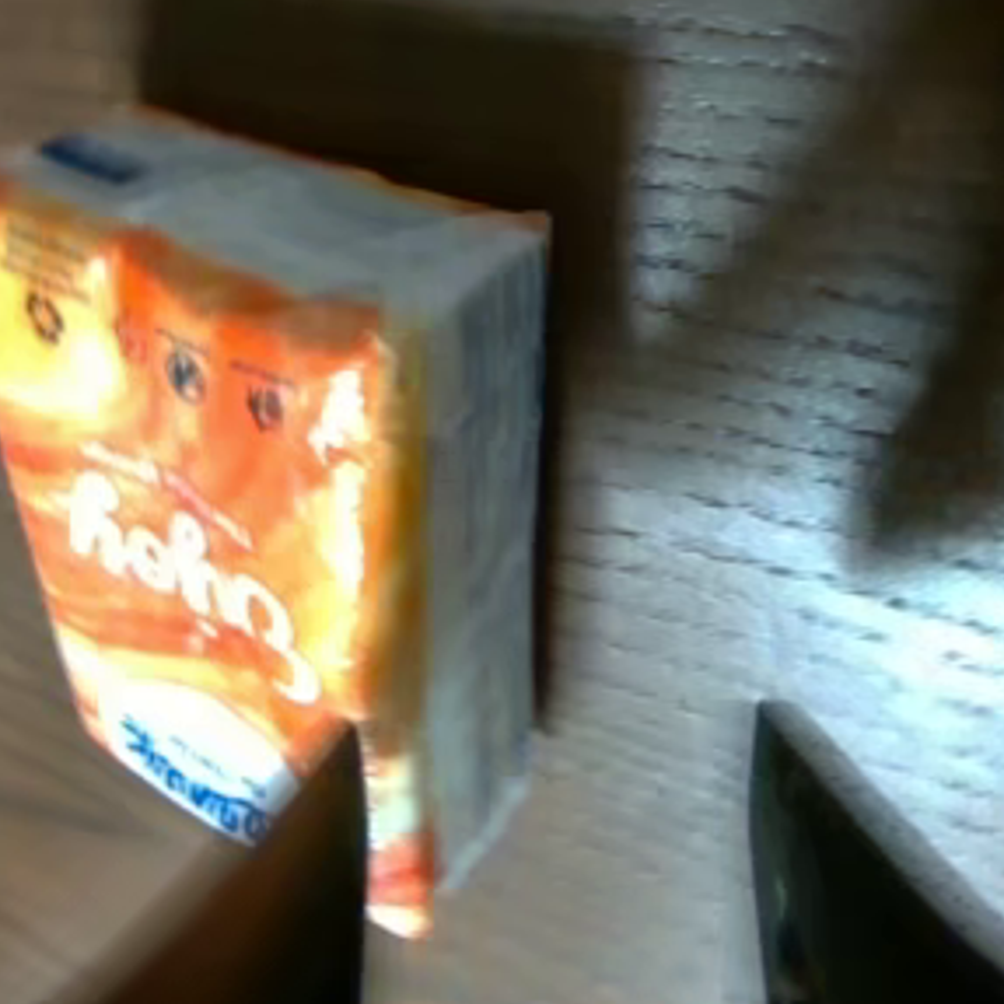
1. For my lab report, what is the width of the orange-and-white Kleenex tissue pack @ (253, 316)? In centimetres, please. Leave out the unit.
5.0
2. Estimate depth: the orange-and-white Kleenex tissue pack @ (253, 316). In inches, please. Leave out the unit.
3.3
